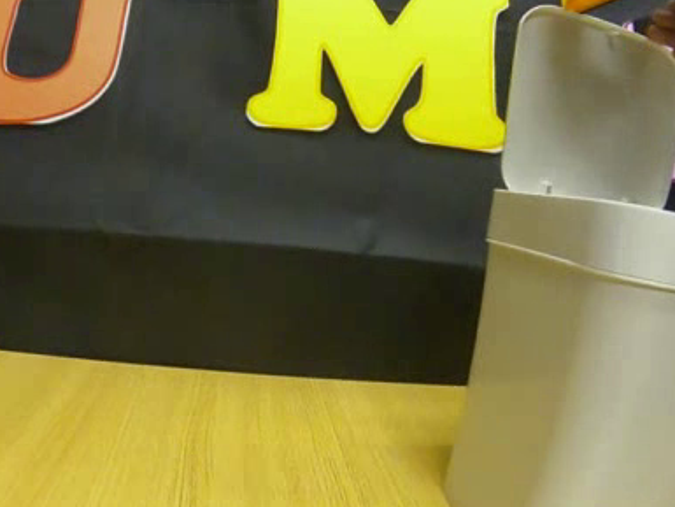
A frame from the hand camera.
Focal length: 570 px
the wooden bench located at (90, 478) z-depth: 0.352 metres.
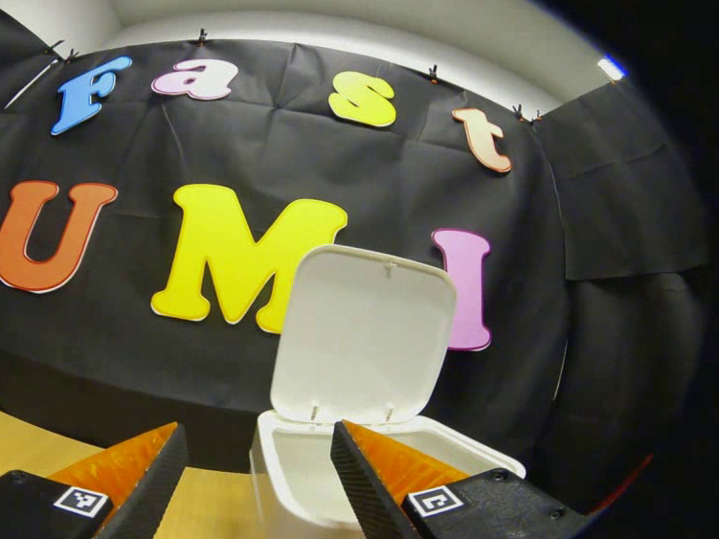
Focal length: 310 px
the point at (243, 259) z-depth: 0.507 metres.
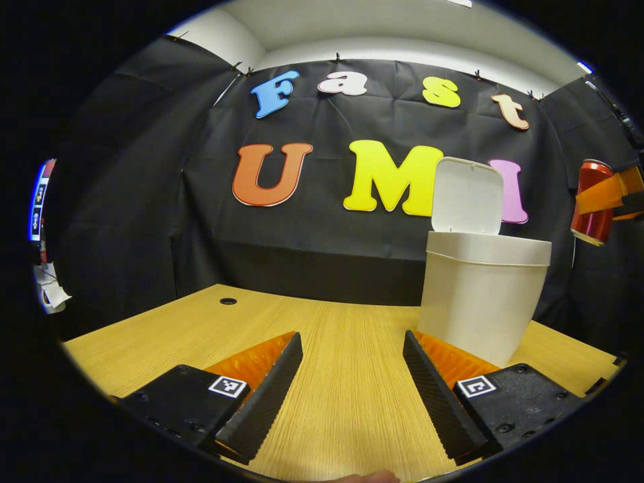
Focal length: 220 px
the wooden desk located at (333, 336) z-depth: 0.414 metres.
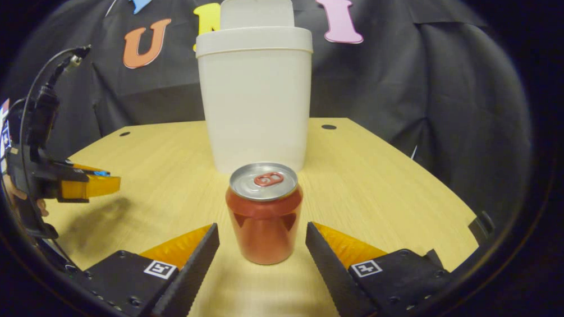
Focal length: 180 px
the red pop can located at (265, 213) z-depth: 0.133 metres.
